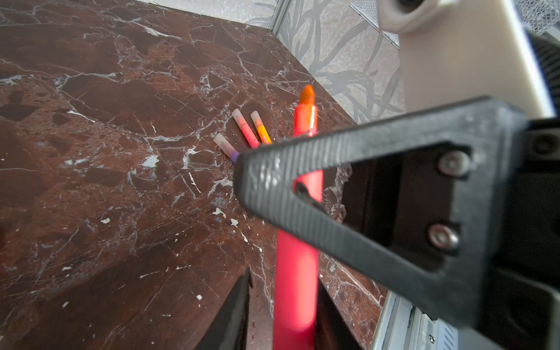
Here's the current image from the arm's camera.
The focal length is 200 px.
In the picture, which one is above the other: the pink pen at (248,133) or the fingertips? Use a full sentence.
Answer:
The pink pen at (248,133) appears above the fingertips in the picture.
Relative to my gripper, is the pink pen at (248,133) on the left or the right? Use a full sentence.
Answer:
Measured against the claw, the pink pen at (248,133) lies left.
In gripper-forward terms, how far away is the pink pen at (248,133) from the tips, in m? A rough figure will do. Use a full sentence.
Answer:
In the pointing direction, the distance still to close between the jaws and the pink pen at (248,133) is 0.27 m.
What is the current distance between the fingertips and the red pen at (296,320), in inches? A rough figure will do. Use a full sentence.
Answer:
Measured from the fingertips, the red pen at (296,320) is 1 in away.
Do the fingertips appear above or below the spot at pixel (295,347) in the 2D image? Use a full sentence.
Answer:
The fingertips appear above the spot at pixel (295,347) in the 2D image.
